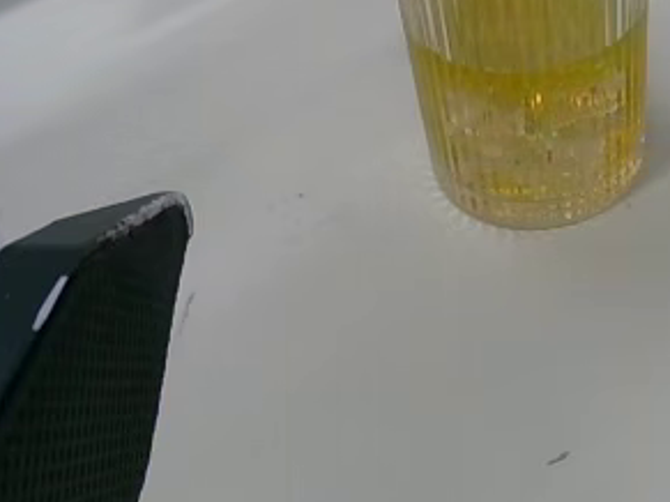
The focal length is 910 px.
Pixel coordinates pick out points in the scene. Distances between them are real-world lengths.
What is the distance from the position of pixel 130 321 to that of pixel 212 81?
10.54 inches

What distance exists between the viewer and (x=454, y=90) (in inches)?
9.53

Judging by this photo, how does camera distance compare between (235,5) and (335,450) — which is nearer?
(335,450)

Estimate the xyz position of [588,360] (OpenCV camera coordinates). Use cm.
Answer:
(6.5, 2.8, 23.4)

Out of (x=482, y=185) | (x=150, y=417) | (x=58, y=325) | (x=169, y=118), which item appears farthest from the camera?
(x=169, y=118)

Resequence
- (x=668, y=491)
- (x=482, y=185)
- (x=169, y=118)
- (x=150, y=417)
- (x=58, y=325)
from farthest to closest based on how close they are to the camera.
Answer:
(x=169, y=118) → (x=482, y=185) → (x=668, y=491) → (x=150, y=417) → (x=58, y=325)

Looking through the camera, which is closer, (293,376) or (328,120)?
(293,376)

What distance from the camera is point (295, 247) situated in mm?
280

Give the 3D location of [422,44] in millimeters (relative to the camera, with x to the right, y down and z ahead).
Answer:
(23, -56, 241)

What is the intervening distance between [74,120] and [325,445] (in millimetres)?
175

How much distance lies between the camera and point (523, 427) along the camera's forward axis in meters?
0.225

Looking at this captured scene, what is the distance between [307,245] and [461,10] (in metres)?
0.093

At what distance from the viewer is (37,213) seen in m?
0.313

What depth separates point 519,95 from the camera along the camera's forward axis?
23.1 centimetres

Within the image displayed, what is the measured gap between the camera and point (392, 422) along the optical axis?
0.768 ft

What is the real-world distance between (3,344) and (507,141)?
0.194 metres

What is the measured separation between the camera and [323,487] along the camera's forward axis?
227mm

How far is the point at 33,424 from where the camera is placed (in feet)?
0.222

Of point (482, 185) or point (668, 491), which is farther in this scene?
point (482, 185)

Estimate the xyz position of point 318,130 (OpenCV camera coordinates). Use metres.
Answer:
(-0.006, -0.042, 0.314)

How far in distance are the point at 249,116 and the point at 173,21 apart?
7.8cm

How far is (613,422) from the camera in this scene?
0.725 ft

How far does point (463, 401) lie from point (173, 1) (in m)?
0.235
